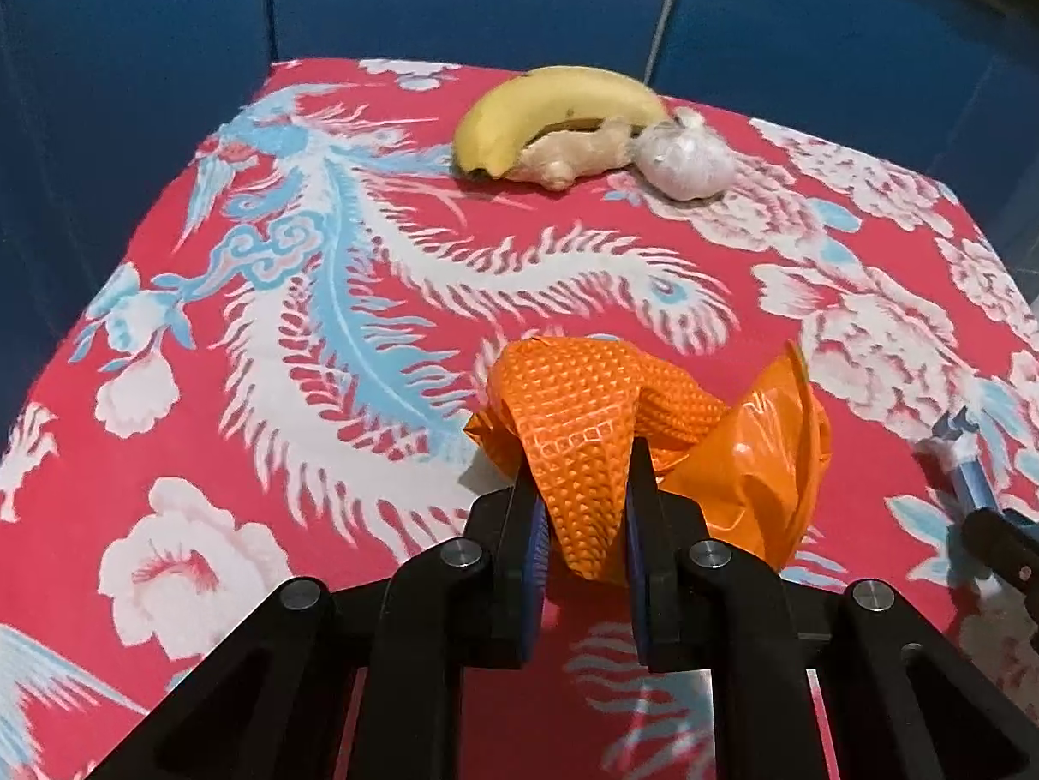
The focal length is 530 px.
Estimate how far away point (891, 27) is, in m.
0.47
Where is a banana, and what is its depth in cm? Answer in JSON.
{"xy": [558, 97], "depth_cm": 27.5}
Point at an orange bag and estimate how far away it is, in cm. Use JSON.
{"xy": [567, 402], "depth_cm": 10.8}
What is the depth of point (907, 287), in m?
0.27
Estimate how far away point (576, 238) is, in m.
0.24
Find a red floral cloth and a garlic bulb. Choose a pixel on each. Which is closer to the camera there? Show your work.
Red floral cloth: at (258, 402), depth ≈ 15.1 cm
Garlic bulb: at (686, 159), depth ≈ 25.4 cm
Compare the depths: 15.1 < 25.4
Closer to the camera: red floral cloth
